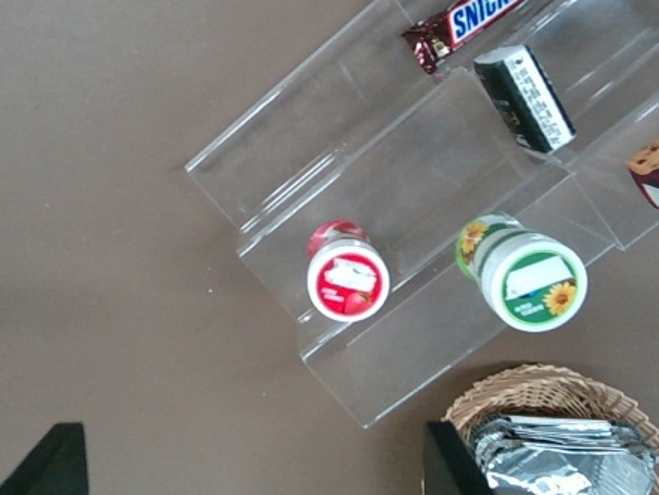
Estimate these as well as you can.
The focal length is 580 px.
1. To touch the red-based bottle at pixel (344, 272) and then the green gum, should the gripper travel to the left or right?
Right.
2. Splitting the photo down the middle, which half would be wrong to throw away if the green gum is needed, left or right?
Right.
